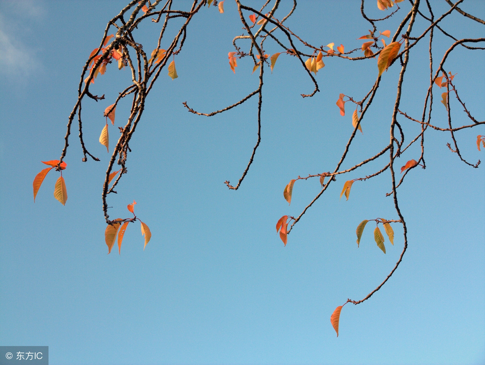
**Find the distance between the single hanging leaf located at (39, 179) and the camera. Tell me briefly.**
103.5 cm.

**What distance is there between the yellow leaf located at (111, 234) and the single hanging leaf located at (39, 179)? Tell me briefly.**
They're about 20.9 cm apart.

